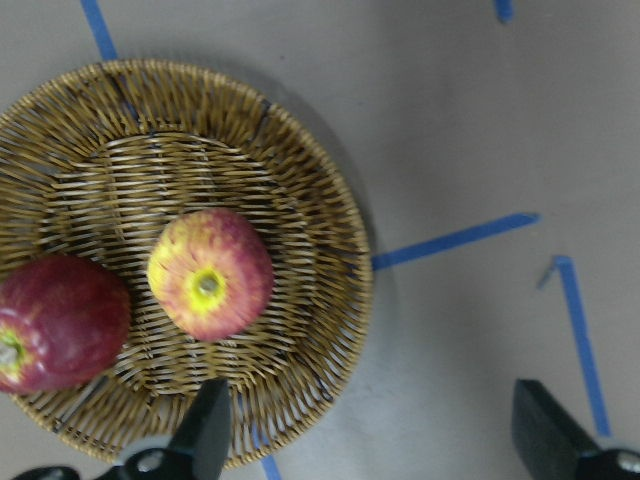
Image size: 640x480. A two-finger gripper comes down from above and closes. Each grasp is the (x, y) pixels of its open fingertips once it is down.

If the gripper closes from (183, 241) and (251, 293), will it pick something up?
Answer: No

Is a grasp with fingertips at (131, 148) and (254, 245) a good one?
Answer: No

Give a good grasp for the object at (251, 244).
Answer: [[158, 218], [275, 314]]

